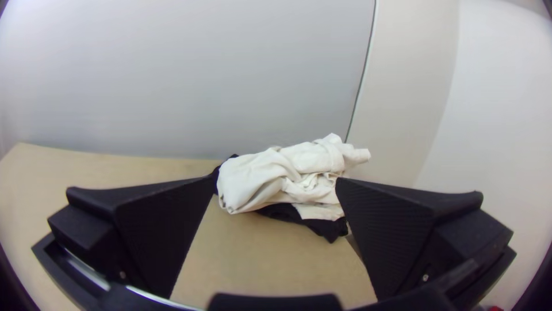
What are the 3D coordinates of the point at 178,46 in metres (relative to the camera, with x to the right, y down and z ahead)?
(-0.267, -0.233, 0.454)

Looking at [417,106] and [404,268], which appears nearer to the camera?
[404,268]

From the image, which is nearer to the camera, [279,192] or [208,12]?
[279,192]

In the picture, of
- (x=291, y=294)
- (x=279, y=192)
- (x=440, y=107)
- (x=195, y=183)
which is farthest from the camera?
(x=440, y=107)

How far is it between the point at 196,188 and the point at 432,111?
1395 mm

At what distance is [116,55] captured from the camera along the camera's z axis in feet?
1.275

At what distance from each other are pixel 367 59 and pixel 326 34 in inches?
8.25

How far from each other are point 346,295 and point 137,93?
681 mm

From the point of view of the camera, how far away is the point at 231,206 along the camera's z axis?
30.2 cm

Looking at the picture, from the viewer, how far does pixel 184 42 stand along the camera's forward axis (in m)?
0.457

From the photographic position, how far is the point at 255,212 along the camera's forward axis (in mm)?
392

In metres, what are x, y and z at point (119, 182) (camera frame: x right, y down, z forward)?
(-0.384, 0.123, 0.358)

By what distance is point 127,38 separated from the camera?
385mm

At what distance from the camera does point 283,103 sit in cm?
63.3

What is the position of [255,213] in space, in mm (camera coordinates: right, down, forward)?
(-45, 172, 388)

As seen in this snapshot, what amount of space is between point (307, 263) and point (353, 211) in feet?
0.919

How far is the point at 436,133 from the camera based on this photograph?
1.118 meters

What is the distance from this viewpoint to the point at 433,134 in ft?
3.628

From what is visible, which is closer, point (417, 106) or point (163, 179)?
point (163, 179)

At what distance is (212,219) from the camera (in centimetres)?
34.9

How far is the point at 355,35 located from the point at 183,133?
2.213ft

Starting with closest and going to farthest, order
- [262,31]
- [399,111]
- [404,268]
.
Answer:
[404,268]
[262,31]
[399,111]

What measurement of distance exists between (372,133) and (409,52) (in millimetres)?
440
